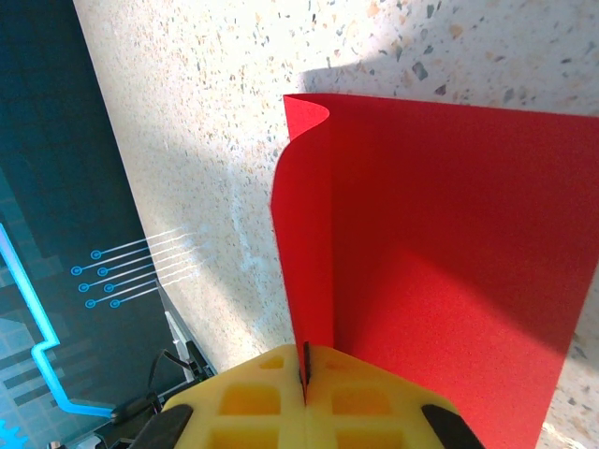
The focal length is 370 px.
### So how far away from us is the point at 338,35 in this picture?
I'd estimate 10.8cm.

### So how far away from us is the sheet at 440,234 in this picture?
I'd estimate 9.3cm.

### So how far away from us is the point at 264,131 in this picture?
I'd estimate 16.4cm.

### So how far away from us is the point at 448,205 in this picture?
I'd estimate 8.8cm.

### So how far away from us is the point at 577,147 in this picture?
I'd estimate 6.5cm.

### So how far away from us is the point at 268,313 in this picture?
I'd estimate 23.8cm.

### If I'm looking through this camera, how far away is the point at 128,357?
The camera is 77.6cm from the point at 128,357.

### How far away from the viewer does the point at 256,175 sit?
Around 18.6cm.

